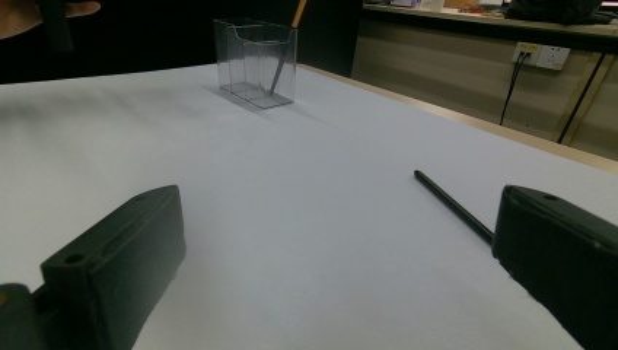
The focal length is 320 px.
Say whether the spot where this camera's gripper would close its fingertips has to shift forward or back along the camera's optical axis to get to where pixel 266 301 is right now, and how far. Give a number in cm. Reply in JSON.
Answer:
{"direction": "forward", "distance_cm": 6.1}

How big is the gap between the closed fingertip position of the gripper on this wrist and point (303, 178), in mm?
174

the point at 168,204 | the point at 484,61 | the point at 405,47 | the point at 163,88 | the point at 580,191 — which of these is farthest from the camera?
the point at 405,47

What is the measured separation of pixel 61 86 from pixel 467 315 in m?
0.60

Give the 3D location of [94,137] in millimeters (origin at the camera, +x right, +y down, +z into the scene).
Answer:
(-231, -39, 339)

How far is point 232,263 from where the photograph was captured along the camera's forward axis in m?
0.20

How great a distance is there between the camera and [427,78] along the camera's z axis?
5.041 ft

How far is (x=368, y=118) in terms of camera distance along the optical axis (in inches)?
16.67

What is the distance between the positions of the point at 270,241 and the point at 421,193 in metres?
0.14

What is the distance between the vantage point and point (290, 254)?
0.20 metres

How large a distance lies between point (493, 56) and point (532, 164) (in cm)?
121.4

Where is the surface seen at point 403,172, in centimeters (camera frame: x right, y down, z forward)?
(9.1, -0.2, 30.3)

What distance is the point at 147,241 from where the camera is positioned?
0.223 feet

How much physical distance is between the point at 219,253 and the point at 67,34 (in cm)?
34.8

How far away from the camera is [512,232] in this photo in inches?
3.10

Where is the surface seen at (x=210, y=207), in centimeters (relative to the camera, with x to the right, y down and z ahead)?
(-7.5, 2.6, 24.3)

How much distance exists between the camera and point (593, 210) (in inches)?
10.30

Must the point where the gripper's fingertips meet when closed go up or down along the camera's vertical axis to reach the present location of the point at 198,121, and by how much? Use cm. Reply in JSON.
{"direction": "up", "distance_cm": 7.1}

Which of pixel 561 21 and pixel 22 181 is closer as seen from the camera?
pixel 22 181

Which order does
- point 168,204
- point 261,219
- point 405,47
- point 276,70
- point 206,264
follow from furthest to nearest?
point 405,47 > point 276,70 > point 261,219 > point 206,264 > point 168,204

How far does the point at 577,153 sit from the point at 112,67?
89.1 cm

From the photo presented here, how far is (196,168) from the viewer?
29.3cm

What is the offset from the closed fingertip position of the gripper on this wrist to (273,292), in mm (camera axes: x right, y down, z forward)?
(-29, 60, 66)

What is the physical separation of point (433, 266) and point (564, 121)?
4.650 feet

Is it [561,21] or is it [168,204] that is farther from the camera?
[561,21]

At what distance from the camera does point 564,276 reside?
0.07 metres

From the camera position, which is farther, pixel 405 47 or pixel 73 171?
pixel 405 47
